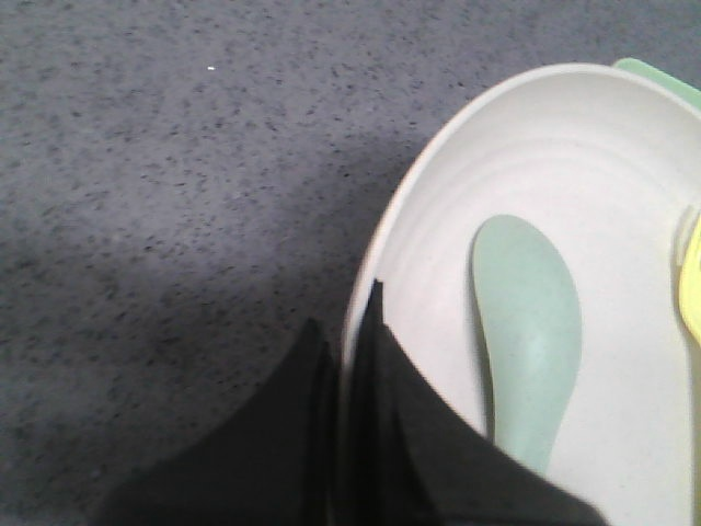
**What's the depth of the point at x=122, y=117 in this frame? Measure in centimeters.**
It's roughly 21.7 centimeters from the lens.

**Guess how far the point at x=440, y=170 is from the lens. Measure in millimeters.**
I'd say 173 millimeters.

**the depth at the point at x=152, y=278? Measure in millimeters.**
Roughly 202 millimeters from the viewpoint.

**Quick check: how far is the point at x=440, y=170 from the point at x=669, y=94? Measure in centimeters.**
Around 9.0 centimeters, point to point.

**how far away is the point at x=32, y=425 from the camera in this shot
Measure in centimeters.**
About 17.2 centimeters from the camera.

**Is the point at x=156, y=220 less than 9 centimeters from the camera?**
No.

